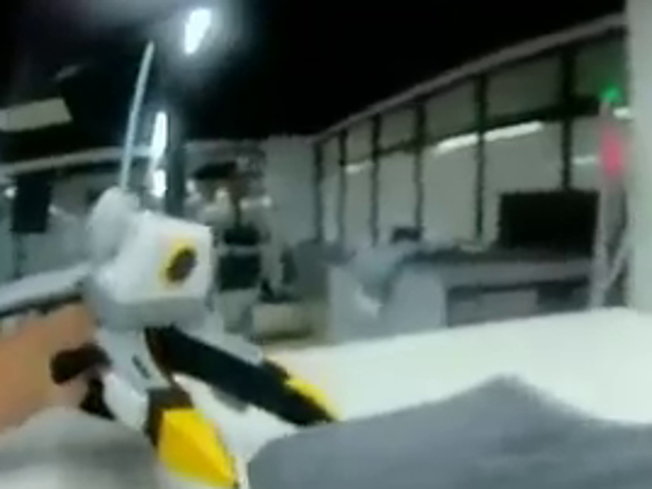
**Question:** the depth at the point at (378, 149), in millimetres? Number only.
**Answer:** 5714

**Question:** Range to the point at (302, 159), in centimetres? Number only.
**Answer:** 585.0

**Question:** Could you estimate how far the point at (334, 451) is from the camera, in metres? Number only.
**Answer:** 0.241

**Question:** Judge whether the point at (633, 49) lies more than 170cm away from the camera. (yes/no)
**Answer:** Yes

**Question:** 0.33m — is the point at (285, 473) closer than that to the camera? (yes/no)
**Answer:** Yes

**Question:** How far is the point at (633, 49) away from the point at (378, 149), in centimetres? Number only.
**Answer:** 360.5

